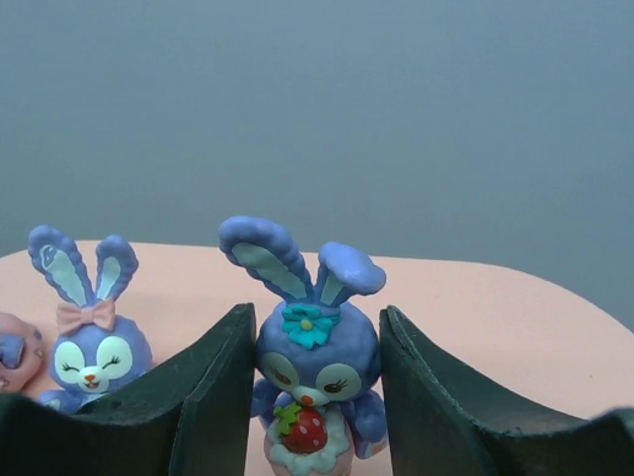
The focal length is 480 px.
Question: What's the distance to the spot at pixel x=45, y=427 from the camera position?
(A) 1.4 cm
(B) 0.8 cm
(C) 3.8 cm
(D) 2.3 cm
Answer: (C)

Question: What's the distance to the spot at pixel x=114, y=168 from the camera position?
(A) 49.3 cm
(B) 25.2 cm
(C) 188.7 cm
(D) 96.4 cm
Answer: (A)

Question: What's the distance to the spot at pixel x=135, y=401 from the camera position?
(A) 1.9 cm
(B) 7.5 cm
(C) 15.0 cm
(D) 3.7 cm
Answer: (B)

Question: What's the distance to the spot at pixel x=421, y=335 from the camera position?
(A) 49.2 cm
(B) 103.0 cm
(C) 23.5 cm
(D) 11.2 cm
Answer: (D)

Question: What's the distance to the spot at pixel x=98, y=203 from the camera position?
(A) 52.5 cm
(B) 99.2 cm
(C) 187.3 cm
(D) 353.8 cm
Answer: (A)

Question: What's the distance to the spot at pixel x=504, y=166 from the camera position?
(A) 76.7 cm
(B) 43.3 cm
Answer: (B)

